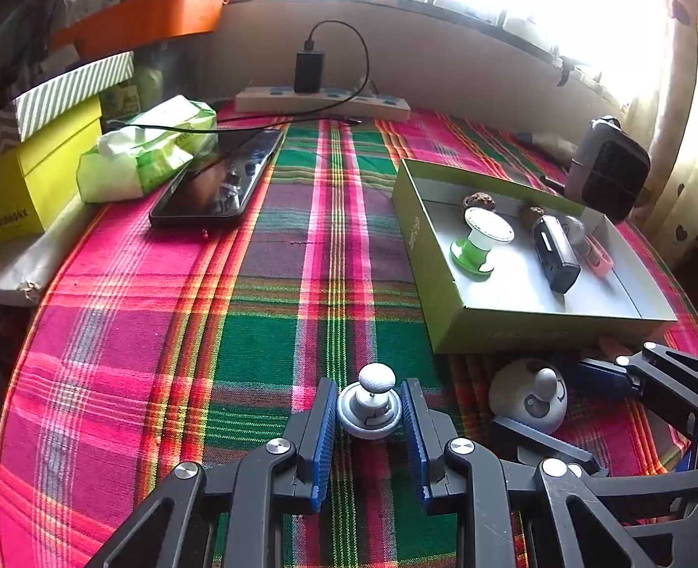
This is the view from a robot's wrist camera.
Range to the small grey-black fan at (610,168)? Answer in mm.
It's 260 mm away.
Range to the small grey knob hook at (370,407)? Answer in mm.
It's 101 mm away.
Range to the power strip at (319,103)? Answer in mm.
It's 378 mm away.
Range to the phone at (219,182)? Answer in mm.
It's 214 mm away.
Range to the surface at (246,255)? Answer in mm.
It's 177 mm away.
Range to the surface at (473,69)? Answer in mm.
It's 441 mm away.
